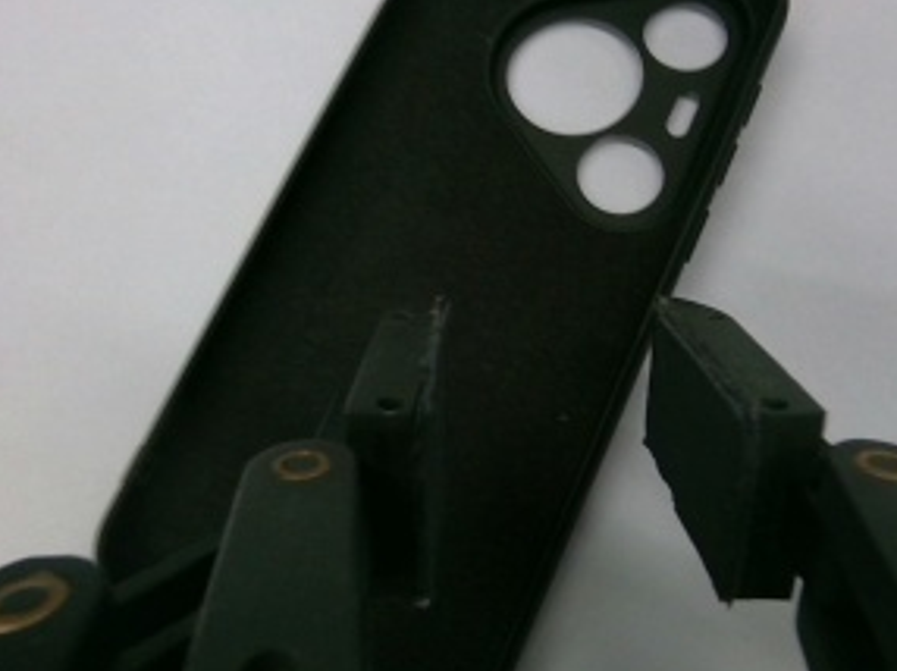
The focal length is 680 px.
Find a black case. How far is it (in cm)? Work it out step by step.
Pixel: (431, 208)
Opposite edges: (279, 199), (639, 353)
Apparent span = √((639 − 279)² + (353 − 199)²) = 392 px
Actual span ≈ 8.2 cm
Depth = focal length × actual span ÷ apparent span = 680 × 8.2 ÷ 392 = 14.2 cm
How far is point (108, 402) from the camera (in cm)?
14.0
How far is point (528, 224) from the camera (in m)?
0.141
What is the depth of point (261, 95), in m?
0.154
